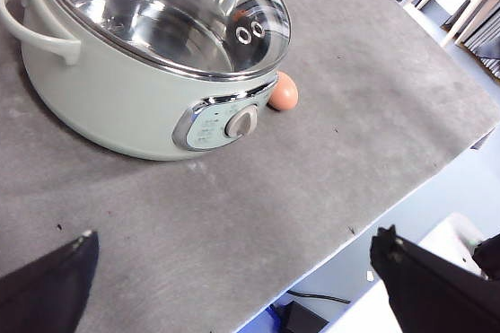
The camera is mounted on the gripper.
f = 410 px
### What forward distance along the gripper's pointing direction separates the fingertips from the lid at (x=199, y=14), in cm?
Approx. 40.2 cm.

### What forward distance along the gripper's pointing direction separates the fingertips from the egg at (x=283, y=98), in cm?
Approx. 41.7 cm.

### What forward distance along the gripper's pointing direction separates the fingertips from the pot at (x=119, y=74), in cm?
Approx. 20.6 cm.

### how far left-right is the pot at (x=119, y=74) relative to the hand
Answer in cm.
9.1 cm to the left, roughly.

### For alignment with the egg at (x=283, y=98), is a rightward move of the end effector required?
Yes

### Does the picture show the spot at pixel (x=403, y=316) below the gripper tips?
Yes.

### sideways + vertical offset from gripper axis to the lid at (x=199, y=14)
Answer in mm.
The gripper should go 45 mm to the left and 65 mm up.

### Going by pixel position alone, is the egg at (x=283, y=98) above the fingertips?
Yes.

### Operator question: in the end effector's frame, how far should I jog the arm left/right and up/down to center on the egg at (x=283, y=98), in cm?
To line the gripper up with the egg at (x=283, y=98) in its own frame, it should move 6.1 cm to the right and 3.9 cm down.

